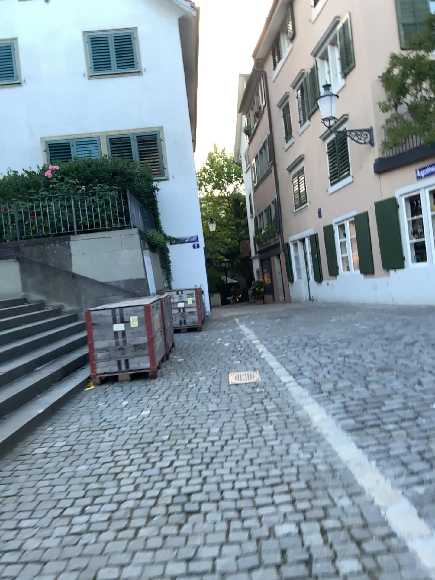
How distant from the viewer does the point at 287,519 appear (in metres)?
2.47

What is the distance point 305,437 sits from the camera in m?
3.56

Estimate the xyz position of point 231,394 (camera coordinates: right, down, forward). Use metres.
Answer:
(0.15, 1.12, 4.91)

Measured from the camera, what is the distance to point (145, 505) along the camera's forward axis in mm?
2752

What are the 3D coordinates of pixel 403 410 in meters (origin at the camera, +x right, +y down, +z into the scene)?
(1.48, 1.00, 3.85)

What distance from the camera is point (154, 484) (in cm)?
301

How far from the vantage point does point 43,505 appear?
112 inches

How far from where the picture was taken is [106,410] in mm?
4699

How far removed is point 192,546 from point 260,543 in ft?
1.06

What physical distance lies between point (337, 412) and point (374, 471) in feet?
3.73

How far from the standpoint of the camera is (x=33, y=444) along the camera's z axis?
3.89m

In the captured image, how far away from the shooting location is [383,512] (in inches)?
95.4

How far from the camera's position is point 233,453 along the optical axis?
3.41 m

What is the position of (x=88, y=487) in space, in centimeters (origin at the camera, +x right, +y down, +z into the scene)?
(-81, 128, 306)
